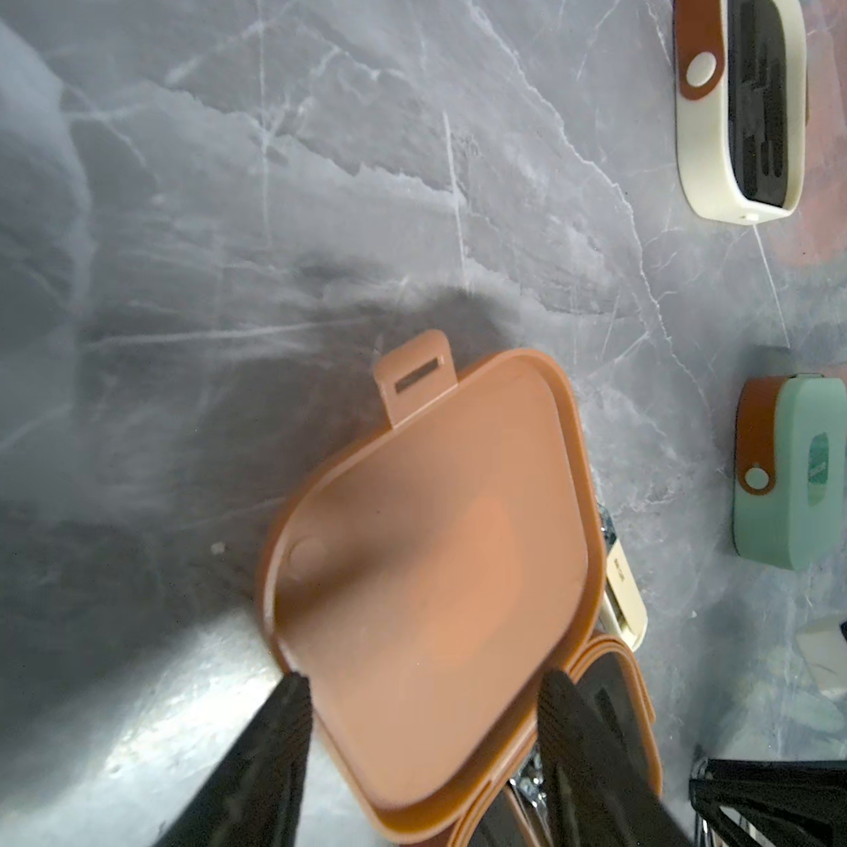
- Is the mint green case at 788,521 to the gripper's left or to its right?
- Right.
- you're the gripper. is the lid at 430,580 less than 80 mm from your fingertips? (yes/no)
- Yes.
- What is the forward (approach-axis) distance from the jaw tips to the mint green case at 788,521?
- 151 mm.
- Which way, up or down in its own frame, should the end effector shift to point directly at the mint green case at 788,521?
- Down.
